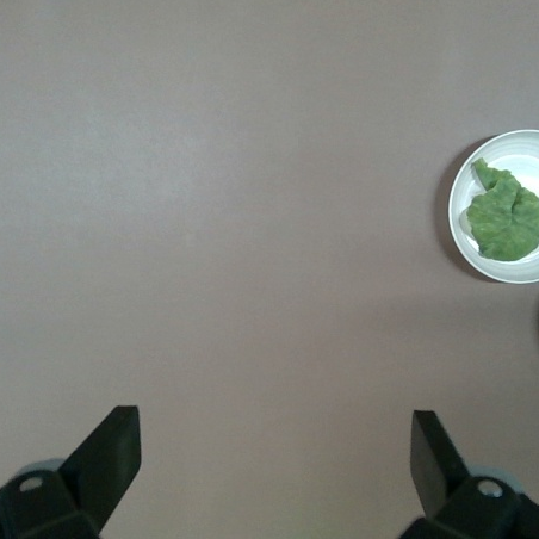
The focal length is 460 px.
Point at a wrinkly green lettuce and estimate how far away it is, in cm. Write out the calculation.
Location: (505, 216)
Opposite edges: (499, 260), (510, 173)
Size in the image = sqrt((510 - 499)**2 + (260 - 173)**2) = 88 px
Real size ~ 11.5 cm
Distance from the camera = focal length * real size / size in the image = 460 * 11.5 / 88 = 60.1 cm
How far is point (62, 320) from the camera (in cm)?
62.0
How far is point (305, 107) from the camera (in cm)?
59.5
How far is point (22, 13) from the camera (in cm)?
57.1
